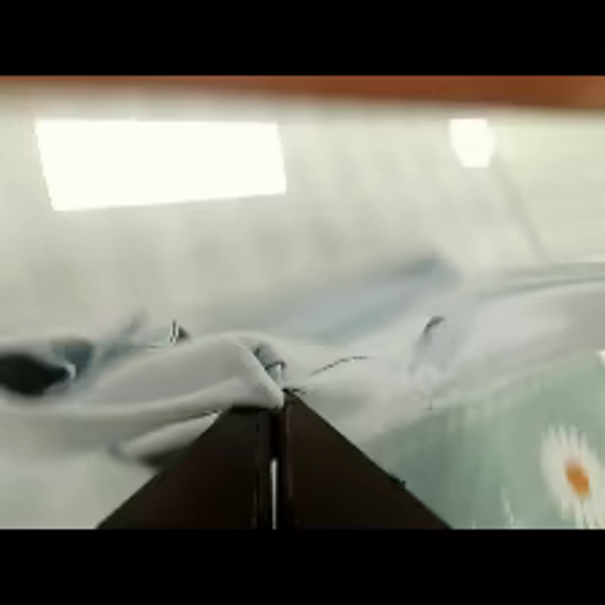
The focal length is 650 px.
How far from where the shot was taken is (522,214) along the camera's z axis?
0.93 meters

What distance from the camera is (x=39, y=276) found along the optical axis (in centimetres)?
52.7

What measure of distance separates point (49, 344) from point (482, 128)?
0.72 metres

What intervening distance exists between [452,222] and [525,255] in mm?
130

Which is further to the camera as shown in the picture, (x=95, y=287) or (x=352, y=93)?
(x=352, y=93)

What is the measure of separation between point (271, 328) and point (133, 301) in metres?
0.13

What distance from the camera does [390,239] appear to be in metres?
0.76

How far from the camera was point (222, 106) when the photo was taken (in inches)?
27.89

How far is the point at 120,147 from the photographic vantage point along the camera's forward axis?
59.9 cm

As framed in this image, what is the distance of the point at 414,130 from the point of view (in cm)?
86.6

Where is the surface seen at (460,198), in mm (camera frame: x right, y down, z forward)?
(238, -152, 864)

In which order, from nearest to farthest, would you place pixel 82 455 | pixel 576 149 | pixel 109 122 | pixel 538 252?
pixel 82 455, pixel 109 122, pixel 538 252, pixel 576 149

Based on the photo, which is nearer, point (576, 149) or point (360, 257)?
point (360, 257)

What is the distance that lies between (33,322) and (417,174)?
52.5 cm

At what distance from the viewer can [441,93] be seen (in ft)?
3.10

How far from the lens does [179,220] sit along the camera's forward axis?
24.20 inches

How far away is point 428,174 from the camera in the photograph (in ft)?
2.78

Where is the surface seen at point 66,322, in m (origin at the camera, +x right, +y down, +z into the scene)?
(-0.174, 0.008, 0.523)

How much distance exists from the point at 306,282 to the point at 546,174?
545 mm

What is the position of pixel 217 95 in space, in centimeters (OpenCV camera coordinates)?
(-7.0, -23.7, 70.7)

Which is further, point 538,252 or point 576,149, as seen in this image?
point 576,149

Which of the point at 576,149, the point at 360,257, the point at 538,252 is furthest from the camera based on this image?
the point at 576,149

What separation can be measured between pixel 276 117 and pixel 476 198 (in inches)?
12.42
